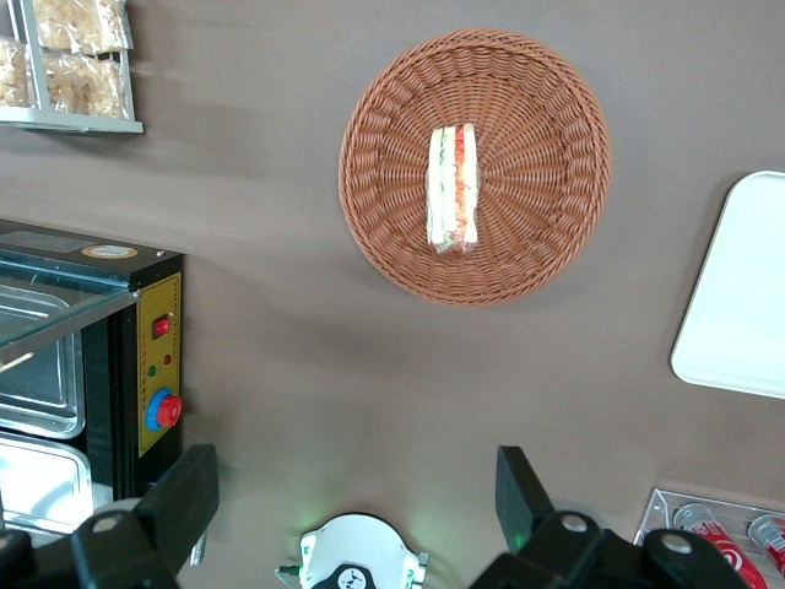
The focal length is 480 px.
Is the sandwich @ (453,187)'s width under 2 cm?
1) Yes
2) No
2
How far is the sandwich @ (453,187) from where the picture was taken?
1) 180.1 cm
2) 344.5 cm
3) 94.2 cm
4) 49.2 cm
4
